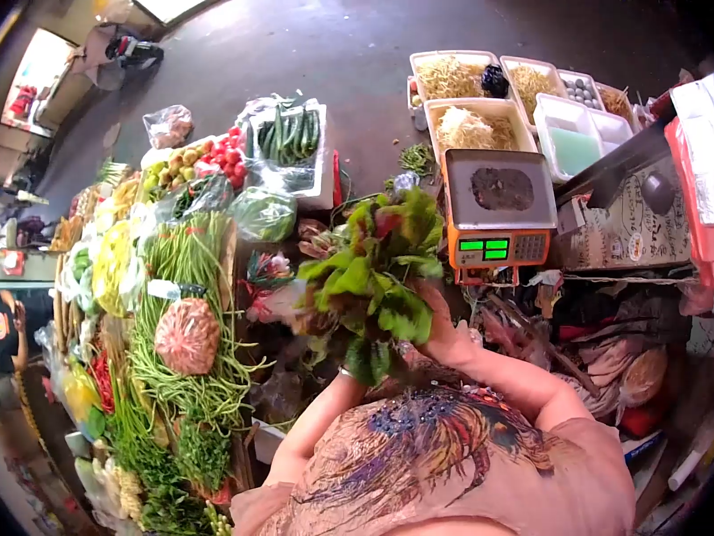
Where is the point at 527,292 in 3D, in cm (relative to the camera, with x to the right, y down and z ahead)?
(69.3, 9.9, 95.5)

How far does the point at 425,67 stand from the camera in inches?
33.50

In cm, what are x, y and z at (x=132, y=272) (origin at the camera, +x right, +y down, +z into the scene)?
(-79.6, 1.5, 73.6)

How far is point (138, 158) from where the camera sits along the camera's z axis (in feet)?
6.972

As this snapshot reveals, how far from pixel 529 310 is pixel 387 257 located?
894 mm

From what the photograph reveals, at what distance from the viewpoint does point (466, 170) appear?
26.64 inches

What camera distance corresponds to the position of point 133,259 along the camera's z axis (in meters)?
0.748

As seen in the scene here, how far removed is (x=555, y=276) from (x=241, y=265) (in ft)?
3.401

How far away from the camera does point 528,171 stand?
64.7 cm

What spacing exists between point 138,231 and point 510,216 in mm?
1240

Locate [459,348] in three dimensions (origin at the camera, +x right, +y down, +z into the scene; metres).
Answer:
(0.154, 0.120, 0.381)

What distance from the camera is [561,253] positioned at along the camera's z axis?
799 mm

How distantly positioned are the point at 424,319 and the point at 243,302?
1.931 ft

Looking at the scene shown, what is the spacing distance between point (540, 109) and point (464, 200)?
467mm

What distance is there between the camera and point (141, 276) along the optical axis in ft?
2.320

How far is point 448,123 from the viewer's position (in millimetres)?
806

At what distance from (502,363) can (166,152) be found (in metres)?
2.136

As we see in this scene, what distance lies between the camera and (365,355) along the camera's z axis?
15.04 inches
